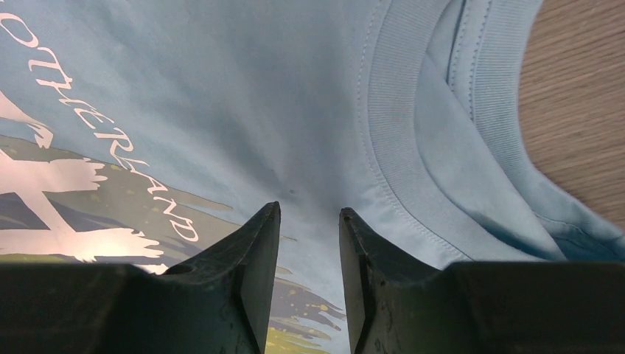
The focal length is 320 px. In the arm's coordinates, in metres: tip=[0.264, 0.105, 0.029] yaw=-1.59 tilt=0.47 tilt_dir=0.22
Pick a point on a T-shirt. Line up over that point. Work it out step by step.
T-shirt: at (194, 110)
Spot straight below the gripper: (311, 200)
Gap right in the image: about -0.054 m
Gap up in the image: about 0.044 m
Image right, in the arm's axes = (cos(yaw), sin(yaw)) = (cos(-1.59), sin(-1.59)) = (-0.019, -1.000)
Image up, in the arm's axes = (-sin(yaw), cos(yaw)) = (1.000, -0.019)
Move = gap right * image right + gap up * image up = -0.054 * (-0.019, -1.000) + 0.044 * (1.000, -0.019) = (0.045, 0.053) m
Target = tip + move = (0.264, 0.105) + (0.045, 0.053) = (0.309, 0.158) m
Length of the move = sqrt(0.045^2 + 0.053^2) = 0.070 m
Lined up already (within 0.02 m)? 0.070 >= 0.02, so no
